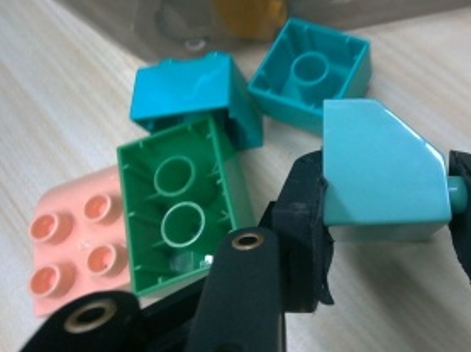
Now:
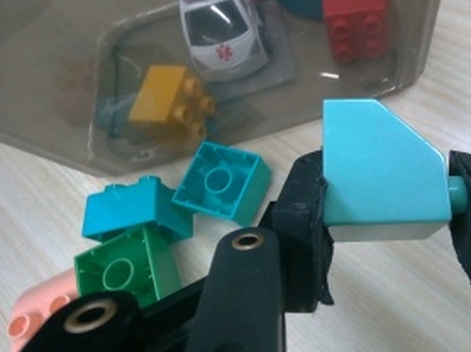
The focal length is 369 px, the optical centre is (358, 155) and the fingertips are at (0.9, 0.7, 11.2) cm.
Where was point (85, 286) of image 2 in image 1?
[131, 188]
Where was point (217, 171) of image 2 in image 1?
[309, 58]
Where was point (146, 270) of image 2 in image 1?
[212, 174]
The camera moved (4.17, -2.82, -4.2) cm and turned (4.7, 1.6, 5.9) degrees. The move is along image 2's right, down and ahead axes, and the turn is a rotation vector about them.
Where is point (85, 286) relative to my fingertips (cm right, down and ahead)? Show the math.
Match in image 1: (131, 188)
Lens distortion: small
Without the rotation = (131, 188) rotated by (-4.7, -1.6, -5.9) degrees = (120, 244)
Parallax in y = 244 − 286 = -42 px
Pixels from centre = 244 − 155 = 89 px
Depth = (focal length × move down − pixels from centre × move ahead) ÷ parallax = (369 × (-2.82) − 89 × (-4.2)) ÷ (-42) = (-1040.58 − (-373.8)) ÷ (-42) = -666.78 ÷ (-42) = 15.9 cm
Right of the camera = (x − centre x) × depth ÷ focal length = (85 − 358) × 15.9 ÷ 369 = -11.8 cm
Down from the camera = (y − centre y) × depth ÷ focal length = (286 − 155) × 15.9 ÷ 369 = 5.6 cm
From the fingertips = (right, down, depth) − fingertips = (-11.8, 5.6, 15.9) − (0.9, 0.7, 11.2) = (-12.7, 4.9, 4.7) cm
Between the fingers? no
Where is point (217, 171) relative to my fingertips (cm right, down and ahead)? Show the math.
Match in image 1: (309, 58)
Lens distortion: small
Without the rotation = (309, 58) rotated by (-4.7, -1.6, -5.9) degrees = (291, 95)
Parallax in y = 95 − 171 = -76 px
Pixels from centre = 95 − 155 = -60 px
Depth = (focal length × move down − pixels from centre × move ahead) ÷ parallax = (369 × (-2.82) − (-60) × (-4.2)) ÷ (-76) = (-1040.58 − 252) ÷ (-76) = -1292.58 ÷ (-76) = 17.0 cm
Right of the camera = (x − centre x) × depth ÷ focal length = (217 − 358) × 17.0 ÷ 369 = -6.5 cm
Down from the camera = (y − centre y) × depth ÷ focal length = (171 − 155) × 17.0 ÷ 369 = 0.7 cm
From the fingertips = (right, down, depth) − fingertips = (-6.5, 0.7, 17.0) − (0.9, 0.7, 11.2) = (-7.4, 0.0, 5.8) cm
Between the fingers? no
